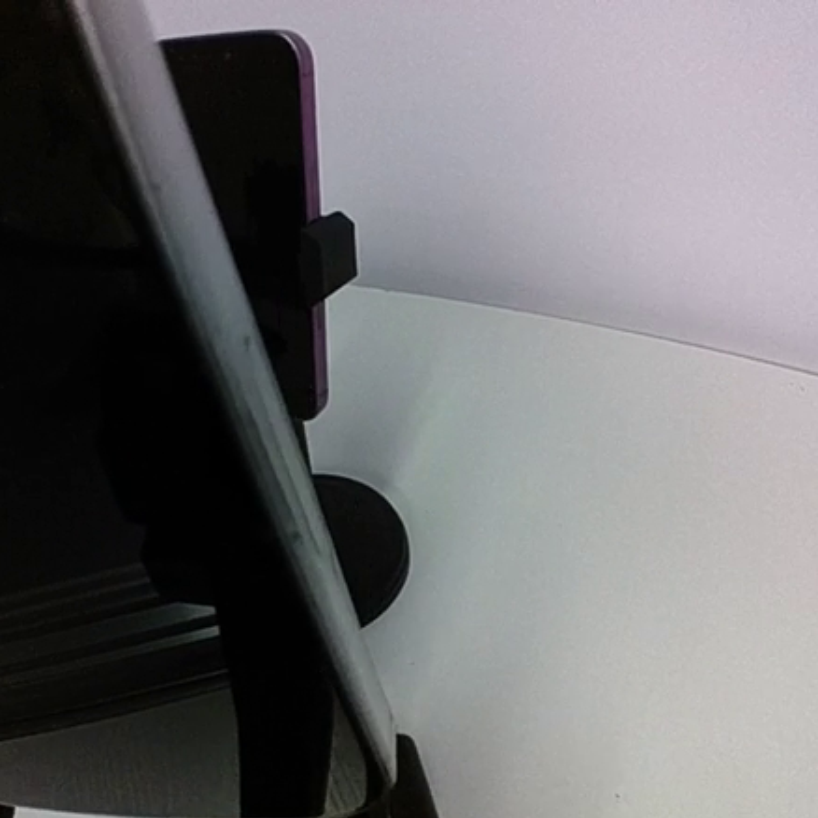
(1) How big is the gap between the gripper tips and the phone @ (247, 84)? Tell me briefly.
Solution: approx 189 millimeters
